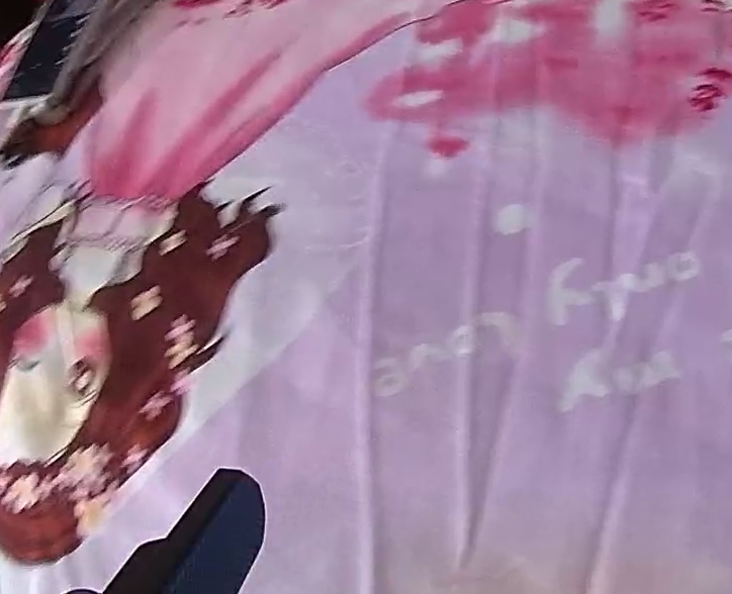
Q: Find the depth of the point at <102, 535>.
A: 8.9 inches from the camera.
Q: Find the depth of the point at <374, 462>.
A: 8.2 inches from the camera.
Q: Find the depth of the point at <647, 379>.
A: 7.7 inches from the camera.
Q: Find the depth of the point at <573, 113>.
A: 10.1 inches from the camera.
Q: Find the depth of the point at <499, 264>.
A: 9.1 inches from the camera.
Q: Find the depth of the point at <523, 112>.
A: 10.4 inches from the camera.
